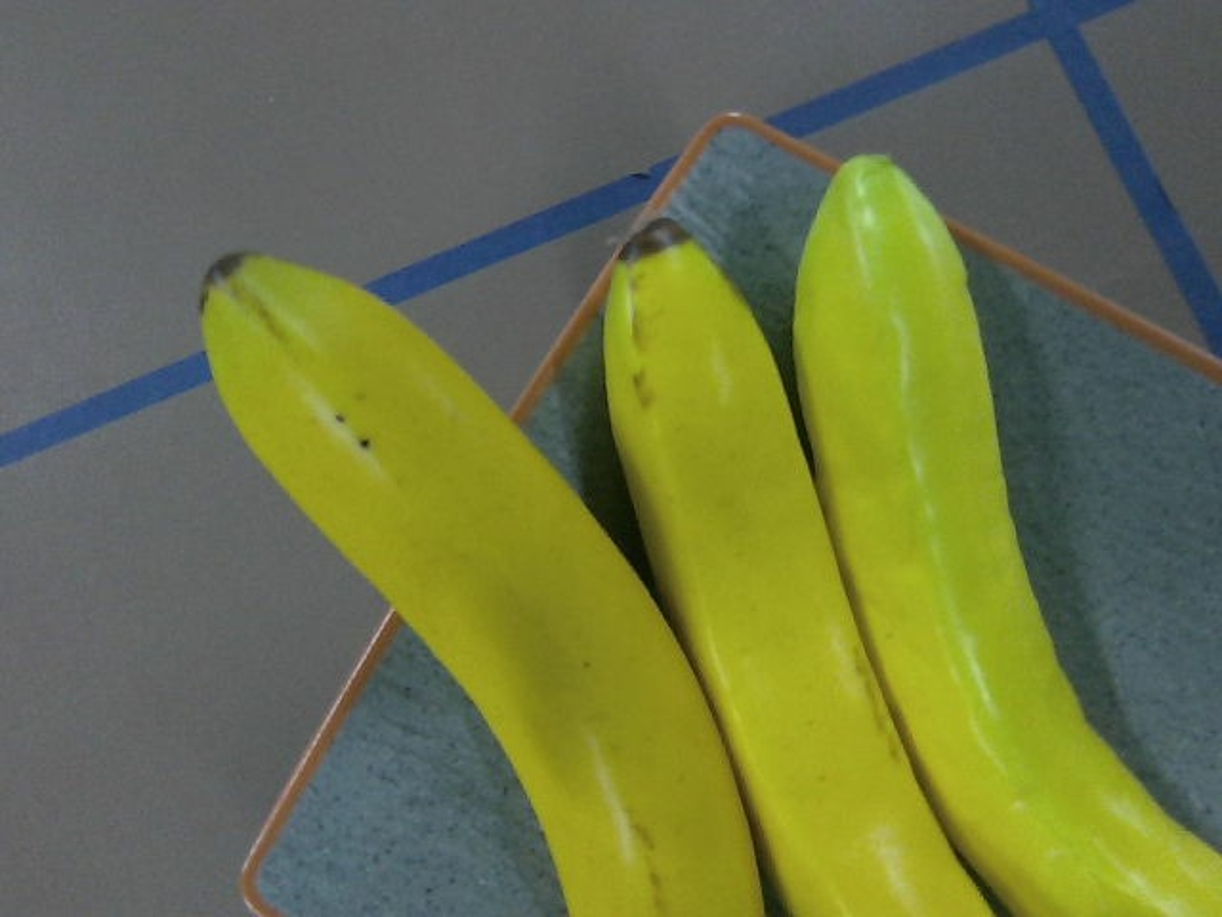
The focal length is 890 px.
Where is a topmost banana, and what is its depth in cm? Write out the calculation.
Pixel: (392, 449)
Endpoints: (420, 635), (591, 517)
Apparent span = √((591 - 420)² + (635 - 517)²) = 208 px
Actual span ≈ 3.9 cm
Distance from the camera = focal length × actual span / apparent span = 890 × 3.9 / 208 = 16.7 cm
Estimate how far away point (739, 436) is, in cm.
18.3
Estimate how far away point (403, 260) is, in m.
0.290
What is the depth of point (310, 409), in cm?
15.1
